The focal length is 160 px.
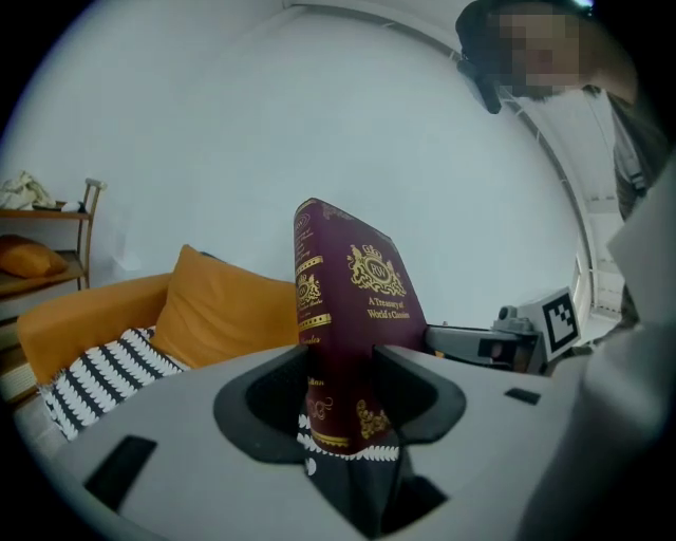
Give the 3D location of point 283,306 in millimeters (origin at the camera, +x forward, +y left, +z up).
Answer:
(480, 177, -119)

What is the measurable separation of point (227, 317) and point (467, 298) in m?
1.039

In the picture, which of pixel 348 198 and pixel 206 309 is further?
pixel 348 198

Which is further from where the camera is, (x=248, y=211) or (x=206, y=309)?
(x=248, y=211)

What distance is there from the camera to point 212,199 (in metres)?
0.559

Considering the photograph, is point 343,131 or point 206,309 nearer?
point 206,309

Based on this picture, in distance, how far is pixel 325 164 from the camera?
1.909 feet

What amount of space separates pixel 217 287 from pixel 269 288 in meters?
0.168

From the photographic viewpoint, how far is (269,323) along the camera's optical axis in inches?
17.59

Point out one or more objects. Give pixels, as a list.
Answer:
- book [350, 316]
- wooden shelf [72, 272]

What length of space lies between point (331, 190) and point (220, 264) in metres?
0.496

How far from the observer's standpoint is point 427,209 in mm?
630

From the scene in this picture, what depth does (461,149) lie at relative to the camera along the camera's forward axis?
1.944 ft

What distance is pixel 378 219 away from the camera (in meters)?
0.627

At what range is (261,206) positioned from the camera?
0.587 meters

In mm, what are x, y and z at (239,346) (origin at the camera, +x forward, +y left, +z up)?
(396, 294, -225)

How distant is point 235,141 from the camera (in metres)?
0.524

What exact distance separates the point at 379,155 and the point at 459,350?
2.405ft
